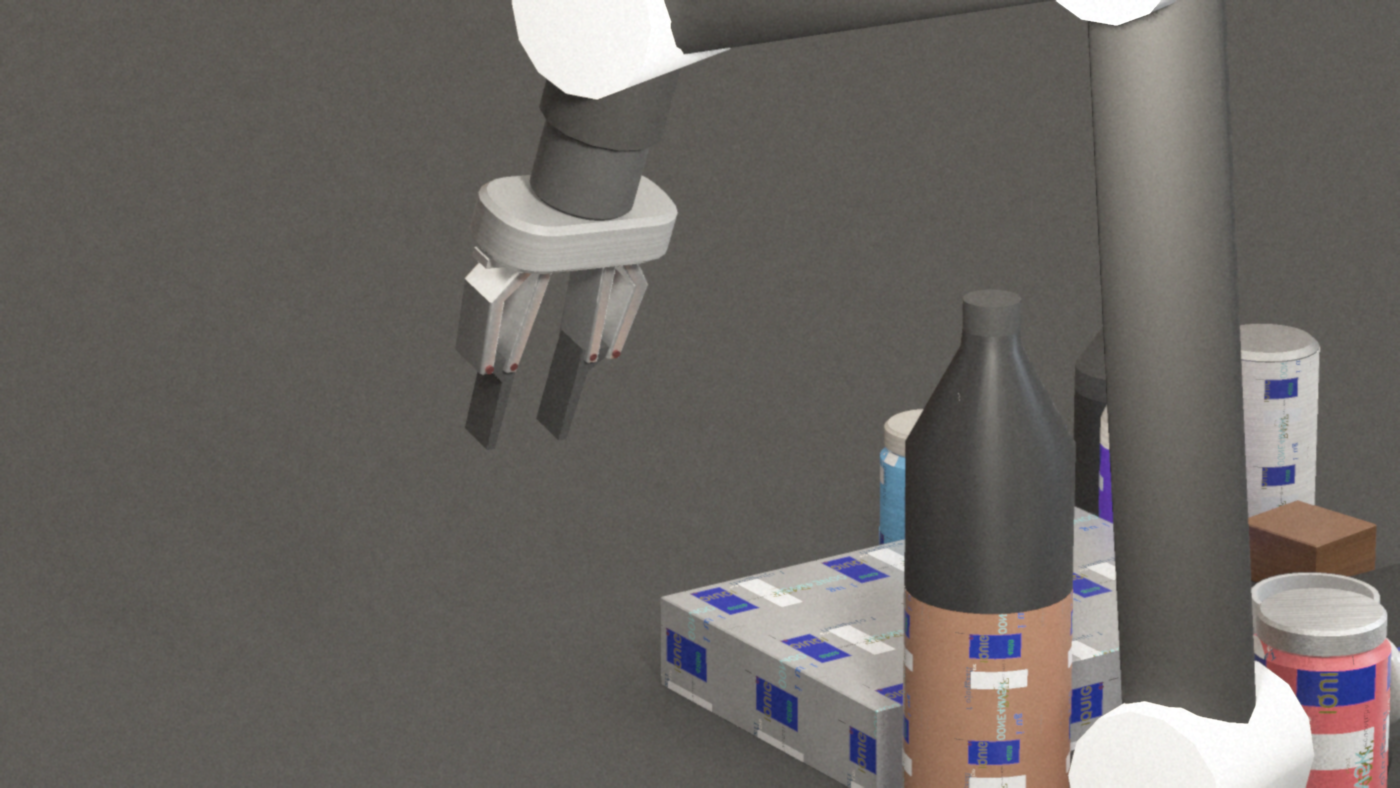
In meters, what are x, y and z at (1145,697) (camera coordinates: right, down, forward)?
(0.213, 0.145, 2.658)

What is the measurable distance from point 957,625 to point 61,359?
3.522 feet

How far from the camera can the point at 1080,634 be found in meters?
3.106

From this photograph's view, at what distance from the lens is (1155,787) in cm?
265.2

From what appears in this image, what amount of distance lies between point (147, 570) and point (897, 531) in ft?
1.503

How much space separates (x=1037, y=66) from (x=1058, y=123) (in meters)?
0.170

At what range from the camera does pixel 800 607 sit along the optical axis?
3.148 metres

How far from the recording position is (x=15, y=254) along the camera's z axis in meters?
3.991

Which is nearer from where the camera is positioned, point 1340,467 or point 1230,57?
point 1340,467

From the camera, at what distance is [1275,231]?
13.227ft

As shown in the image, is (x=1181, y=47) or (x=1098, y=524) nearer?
(x=1181, y=47)

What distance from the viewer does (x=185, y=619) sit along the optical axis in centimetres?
328.8

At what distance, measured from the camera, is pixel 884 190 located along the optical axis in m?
4.136

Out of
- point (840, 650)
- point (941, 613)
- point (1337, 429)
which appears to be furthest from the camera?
point (1337, 429)

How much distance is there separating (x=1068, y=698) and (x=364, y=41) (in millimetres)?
1778

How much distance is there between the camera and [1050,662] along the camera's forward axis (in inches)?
113.11

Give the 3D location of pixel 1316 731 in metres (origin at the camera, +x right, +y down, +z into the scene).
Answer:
(0.317, 0.174, 2.862)
